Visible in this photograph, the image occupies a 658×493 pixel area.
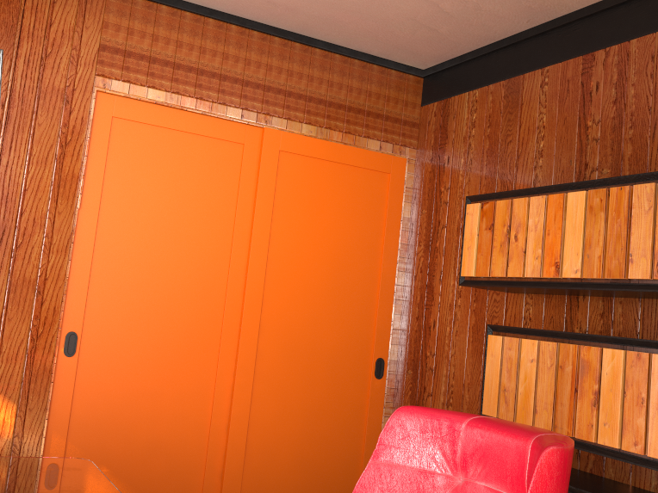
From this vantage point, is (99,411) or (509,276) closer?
(509,276)

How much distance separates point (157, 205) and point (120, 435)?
1.07 meters

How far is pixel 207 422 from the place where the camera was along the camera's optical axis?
3.66 m

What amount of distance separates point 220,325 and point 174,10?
1.53 meters

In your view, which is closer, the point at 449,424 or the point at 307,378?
the point at 449,424

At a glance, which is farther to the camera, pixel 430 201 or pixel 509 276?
pixel 430 201

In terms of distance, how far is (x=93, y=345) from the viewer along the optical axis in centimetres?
341

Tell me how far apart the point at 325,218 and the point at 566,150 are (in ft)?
4.16

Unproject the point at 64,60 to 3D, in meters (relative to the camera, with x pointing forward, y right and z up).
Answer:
(3.32, -1.18, 0.83)

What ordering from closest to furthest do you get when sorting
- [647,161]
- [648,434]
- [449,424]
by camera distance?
[449,424], [648,434], [647,161]

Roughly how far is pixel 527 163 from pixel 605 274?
0.97 m

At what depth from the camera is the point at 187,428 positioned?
3611mm

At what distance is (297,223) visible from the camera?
3.89 meters

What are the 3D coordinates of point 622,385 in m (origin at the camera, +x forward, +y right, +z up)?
(2.51, 0.94, -0.44)

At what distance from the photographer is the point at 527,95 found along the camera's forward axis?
3524 mm

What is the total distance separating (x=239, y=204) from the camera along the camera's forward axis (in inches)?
148

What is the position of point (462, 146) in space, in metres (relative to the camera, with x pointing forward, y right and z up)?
(3.89, 0.68, 0.51)

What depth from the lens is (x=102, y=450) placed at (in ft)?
11.2

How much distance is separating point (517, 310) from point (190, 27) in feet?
6.58

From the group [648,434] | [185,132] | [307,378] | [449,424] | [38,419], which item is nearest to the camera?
[449,424]

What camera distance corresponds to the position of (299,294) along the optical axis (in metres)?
3.88

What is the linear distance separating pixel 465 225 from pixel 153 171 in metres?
1.46

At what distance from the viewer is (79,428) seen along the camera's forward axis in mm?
3368
